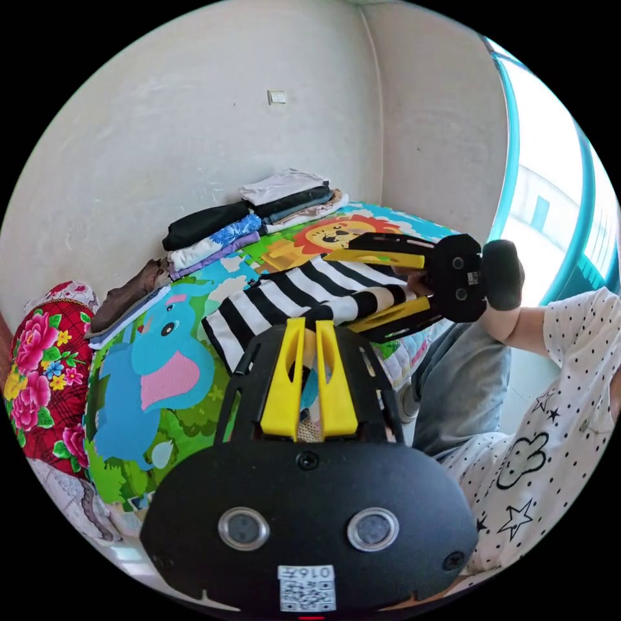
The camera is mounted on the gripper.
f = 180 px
Calculate the distance from the surface at column 225, row 198 to the surface at column 162, row 391.
109.2 centimeters

How much further from the lens than the surface at column 299, row 294 is the surface at column 225, row 198?
48.8 centimeters

When you look at this picture and think about how far things are from the camera, which would you say is nearer, the surface at column 191, row 300 or the surface at column 261, row 178?
the surface at column 191, row 300

Judging from the image, how far is the surface at column 191, row 300 from the surface at column 260, row 411?
62.6 centimeters

Is the surface at column 162, row 391 or is the surface at column 260, row 411 the farther one from the camera?
the surface at column 162, row 391

Can you measure the surface at column 261, row 178 to the surface at column 247, row 405?
133.3 centimeters

How far from the camera would you say the surface at column 247, row 405 is?
6.7 centimeters

